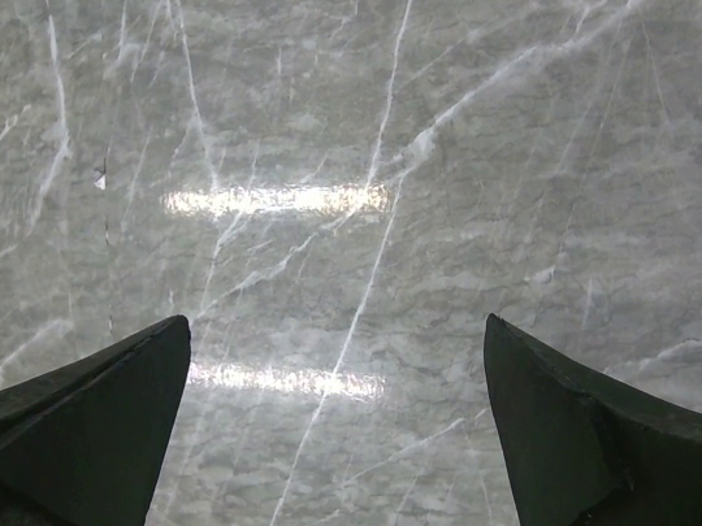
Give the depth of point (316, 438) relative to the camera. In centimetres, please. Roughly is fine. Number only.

34

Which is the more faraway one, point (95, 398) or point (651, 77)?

point (651, 77)

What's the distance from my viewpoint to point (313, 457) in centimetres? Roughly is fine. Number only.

34

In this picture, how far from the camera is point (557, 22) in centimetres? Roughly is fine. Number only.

28

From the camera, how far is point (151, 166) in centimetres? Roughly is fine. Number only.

36

